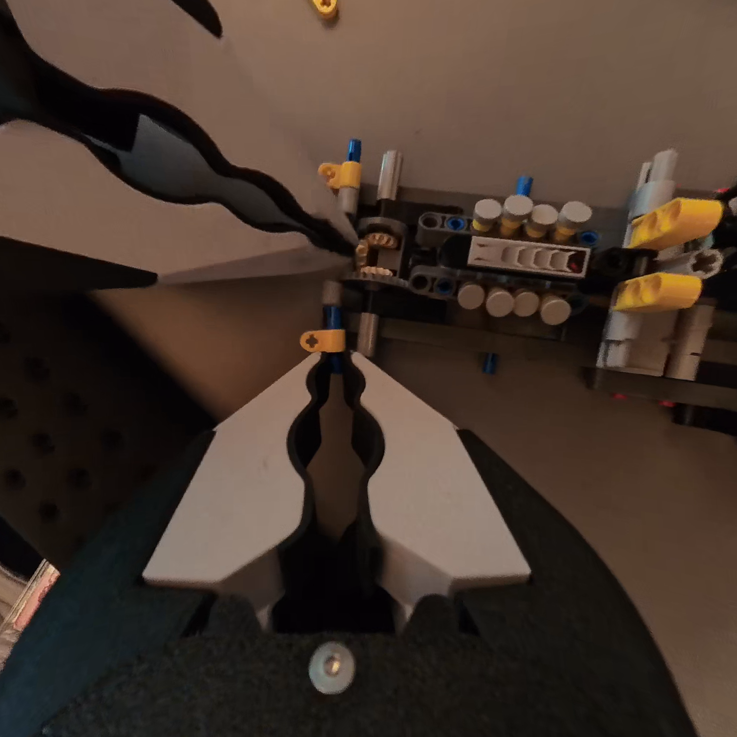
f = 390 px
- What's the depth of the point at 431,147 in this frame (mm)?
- 161 millimeters or so.
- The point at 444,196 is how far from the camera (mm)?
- 152 millimeters, roughly.
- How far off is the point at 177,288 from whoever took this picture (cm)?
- About 17.0 centimeters.
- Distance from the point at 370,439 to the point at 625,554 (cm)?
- The distance is about 13.7 centimeters.
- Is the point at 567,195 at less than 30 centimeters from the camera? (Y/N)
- Y
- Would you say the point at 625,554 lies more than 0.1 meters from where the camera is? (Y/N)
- Y
